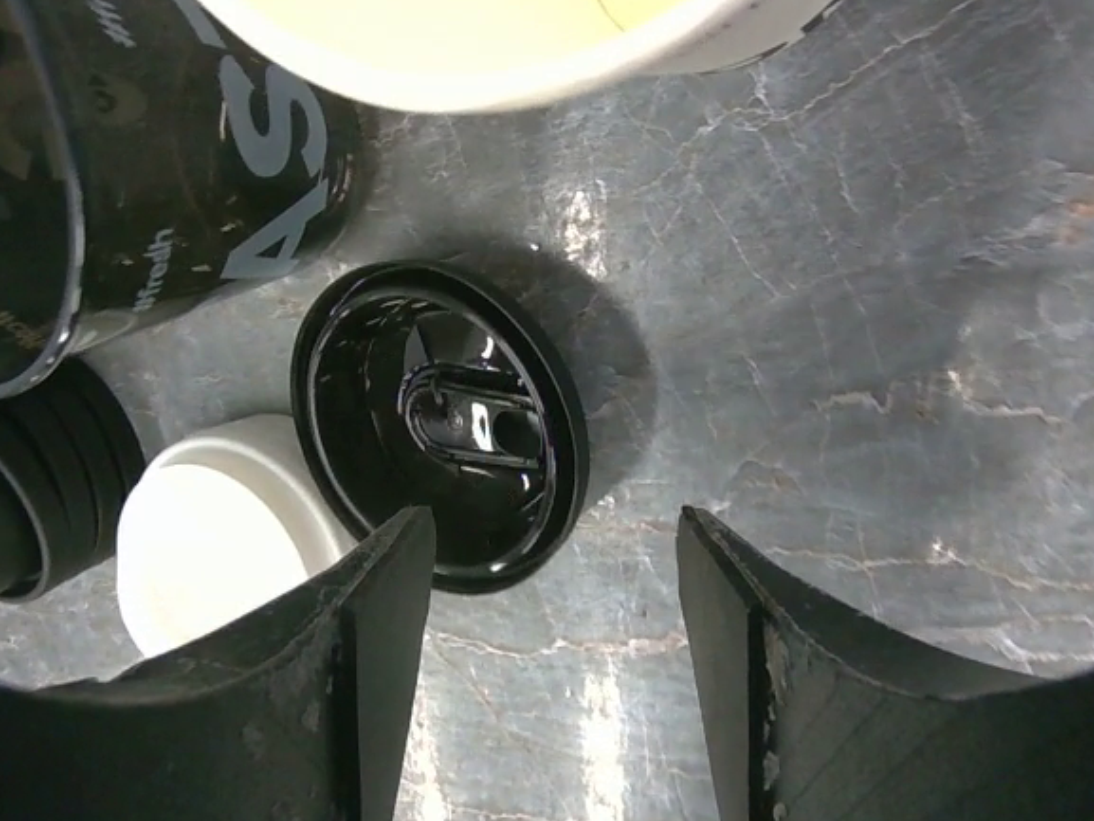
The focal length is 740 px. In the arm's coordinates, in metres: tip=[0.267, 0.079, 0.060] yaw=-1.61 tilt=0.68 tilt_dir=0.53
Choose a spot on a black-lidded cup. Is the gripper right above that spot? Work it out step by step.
Black-lidded cup: pixel (148, 167)
Going straight down, the gripper lands at: (634, 447)
Offset right in the image ≈ -0.060 m
Offset up in the image ≈ 0.068 m
Image right, in the arm's axes = (cos(yaw), sin(yaw)) = (cos(-1.61), sin(-1.61)) = (-0.039, -0.999)
Image up, in the arm's axes = (-sin(yaw), cos(yaw)) = (0.999, -0.039)
Move = offset right * image right + offset up * image up = -0.060 * (-0.039, -0.999) + 0.068 * (0.999, -0.039) = (0.070, 0.057) m
Goal = tip + move = (0.267, 0.079) + (0.070, 0.057) = (0.337, 0.136) m
Distance to move = sqrt(0.070^2 + 0.057^2) = 0.090 m
Lined up (within 0.02 m)? 0.090 >= 0.02, so no
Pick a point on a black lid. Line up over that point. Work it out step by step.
Black lid: pixel (437, 399)
Going straight down, the gripper lands at: (634, 447)
Offset right in the image ≈ -0.054 m
Offset up in the image ≈ 0.009 m
Image right, in the arm's axes = (cos(yaw), sin(yaw)) = (cos(-1.61), sin(-1.61)) = (-0.039, -0.999)
Image up, in the arm's axes = (-sin(yaw), cos(yaw)) = (0.999, -0.039)
Move = offset right * image right + offset up * image up = -0.054 * (-0.039, -0.999) + 0.009 * (0.999, -0.039) = (0.011, 0.054) m
Goal = tip + move = (0.267, 0.079) + (0.011, 0.054) = (0.278, 0.133) m
Distance to move = sqrt(0.011^2 + 0.054^2) = 0.055 m
Already lined up (within 0.02 m)? 0.055 >= 0.02, so no
